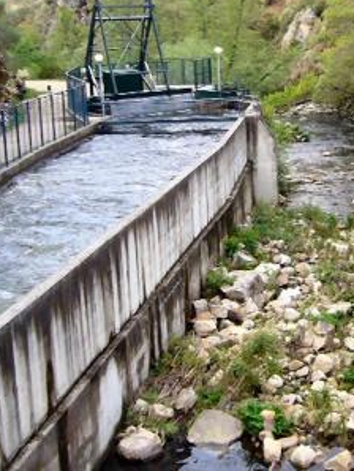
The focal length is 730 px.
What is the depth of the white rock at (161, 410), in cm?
969.9
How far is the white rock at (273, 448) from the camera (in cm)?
918.8
